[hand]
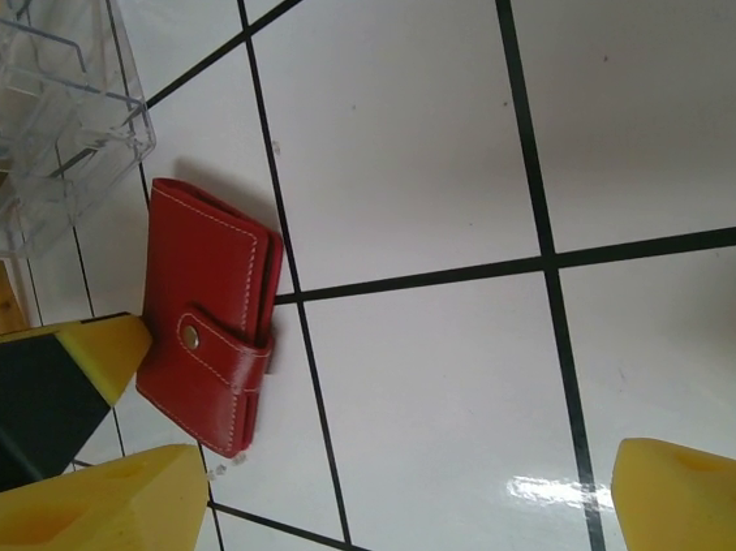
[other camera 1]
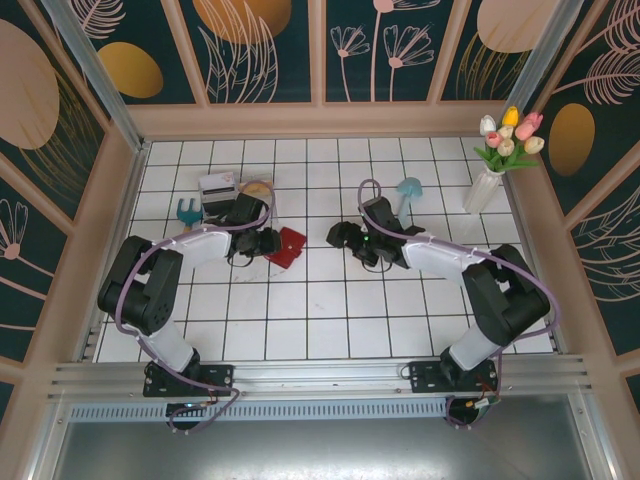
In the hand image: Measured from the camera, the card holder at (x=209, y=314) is 20.7 centimetres away.
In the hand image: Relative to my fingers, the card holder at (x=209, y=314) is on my left.
